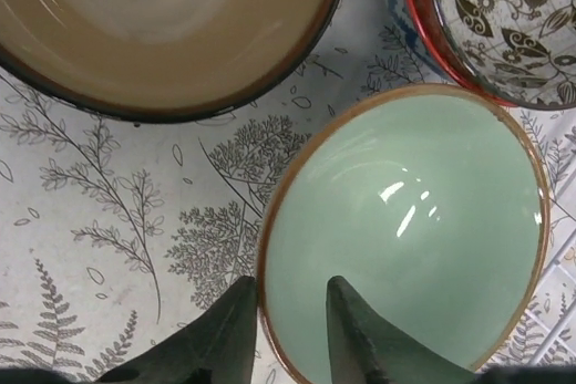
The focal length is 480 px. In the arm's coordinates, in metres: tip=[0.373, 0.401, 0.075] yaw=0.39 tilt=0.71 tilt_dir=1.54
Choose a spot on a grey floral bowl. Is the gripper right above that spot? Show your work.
Grey floral bowl: pixel (557, 22)
Spot straight below the gripper: (276, 270)
Gap right in the image ≈ 0.127 m
Gap up in the image ≈ 0.088 m
Image right, in the arm's axes = (cos(yaw), sin(yaw)) = (cos(0.39), sin(0.39)) = (0.925, 0.380)
Image up, in the arm's axes = (-sin(yaw), cos(yaw)) = (-0.380, 0.925)
Move = gap right * image right + gap up * image up = 0.127 * (0.925, 0.380) + 0.088 * (-0.380, 0.925) = (0.084, 0.130) m
New position = tip + move = (0.373, 0.401) + (0.084, 0.130) = (0.457, 0.531) m
Distance to move = sqrt(0.084^2 + 0.130^2) = 0.155 m
Lined up (within 0.02 m)? 0.155 >= 0.02, so no
